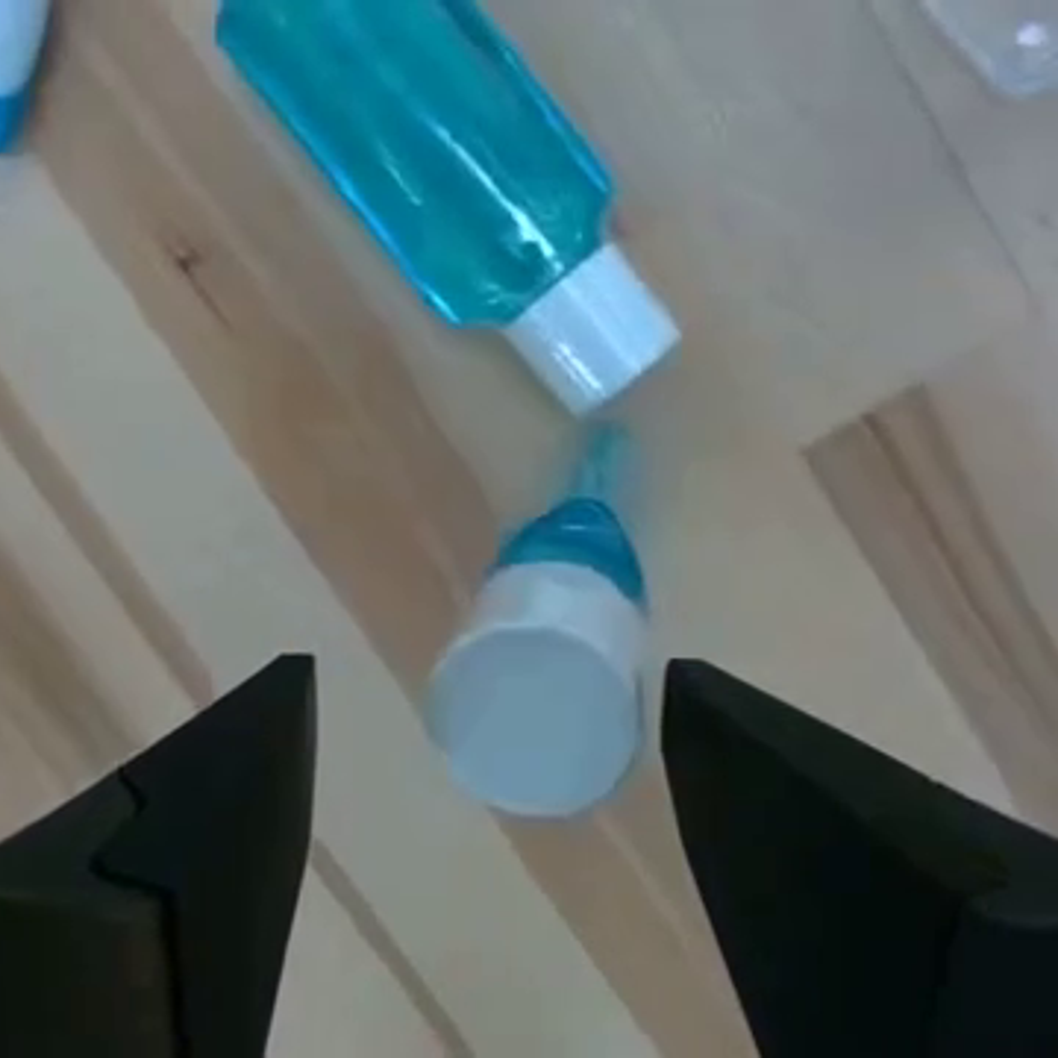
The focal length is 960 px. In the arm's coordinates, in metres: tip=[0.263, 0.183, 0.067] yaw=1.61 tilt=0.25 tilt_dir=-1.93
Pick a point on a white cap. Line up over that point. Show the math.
White cap: at (592, 333)
Where the gripper would land: (492, 692)
Offset right in the image ≈ 0.006 m
Offset up in the image ≈ 0.038 m
Image right, in the arm's axes = (cos(yaw), sin(yaw)) = (cos(1.61), sin(1.61)) = (-0.039, 0.999)
Image up, in the arm's axes = (-sin(yaw), cos(yaw)) = (-0.999, -0.039)
Move = offset right × image right + offset up × image up = 0.006 × (-0.039, 0.999) + 0.038 × (-0.999, -0.039) = (-0.038, 0.005) m
Goal = tip + move = (0.263, 0.183) + (-0.038, 0.005) = (0.225, 0.188) m
Distance to move = √((-0.038)² + 0.005²) = 0.038 m
Lined up to begin with (within 0.02 m)? 0.038 ≥ 0.02, so no
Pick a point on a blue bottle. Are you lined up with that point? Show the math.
Blue bottle: at (442, 142)
Where the gripper would land: (492, 692)
Offset right in the image ≈ -0.018 m
Offset up in the image ≈ 0.067 m
Image right, in the arm's axes = (cos(yaw), sin(yaw)) = (cos(1.61), sin(1.61)) = (-0.039, 0.999)
Image up, in the arm's axes = (-sin(yaw), cos(yaw)) = (-0.999, -0.039)
Move = offset right × image right + offset up × image up = -0.018 × (-0.039, 0.999) + 0.067 × (-0.999, -0.039) = (-0.066, -0.021) m
Goal = tip + move = (0.263, 0.183) + (-0.066, -0.021) = (0.197, 0.162) m
Distance to move = √((-0.066)² + (-0.021)²) = 0.069 m
Lined up (within 0.02 m)? 0.069 ≥ 0.02, so no
